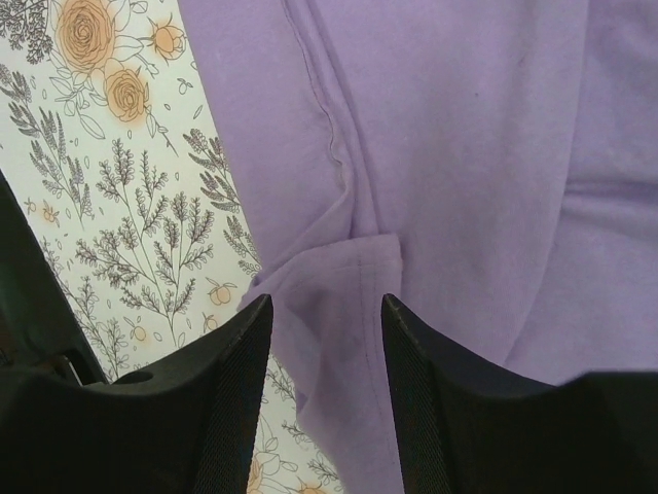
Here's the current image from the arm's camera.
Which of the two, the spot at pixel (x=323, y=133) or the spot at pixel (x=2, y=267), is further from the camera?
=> spot at pixel (x=2, y=267)
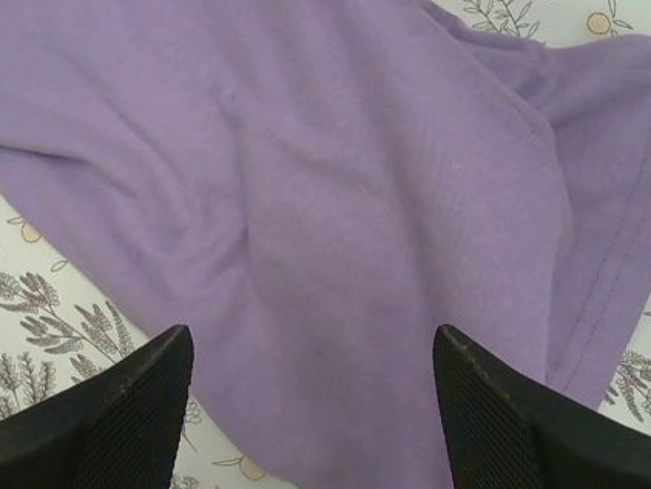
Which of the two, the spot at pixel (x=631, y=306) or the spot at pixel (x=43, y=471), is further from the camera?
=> spot at pixel (x=631, y=306)
